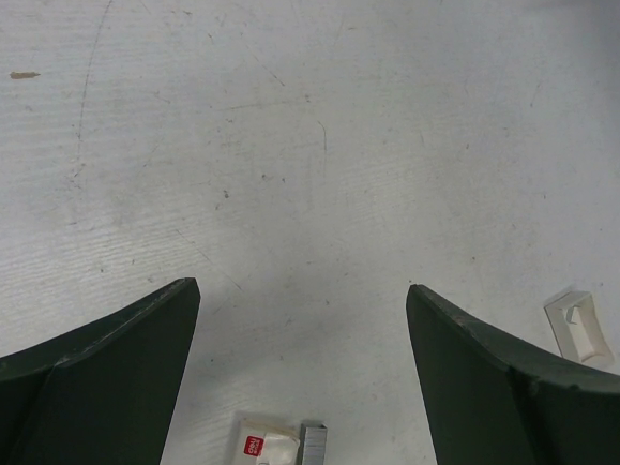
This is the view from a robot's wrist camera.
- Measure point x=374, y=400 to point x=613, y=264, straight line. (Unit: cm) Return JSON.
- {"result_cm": 22}
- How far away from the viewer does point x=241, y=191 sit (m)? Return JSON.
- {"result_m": 0.23}
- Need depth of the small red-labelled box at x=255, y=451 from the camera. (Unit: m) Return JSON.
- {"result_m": 0.20}
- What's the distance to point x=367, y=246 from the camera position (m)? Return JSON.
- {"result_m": 0.25}
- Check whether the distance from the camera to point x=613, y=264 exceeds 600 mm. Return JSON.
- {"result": false}
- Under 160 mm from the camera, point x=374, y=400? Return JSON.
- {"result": false}
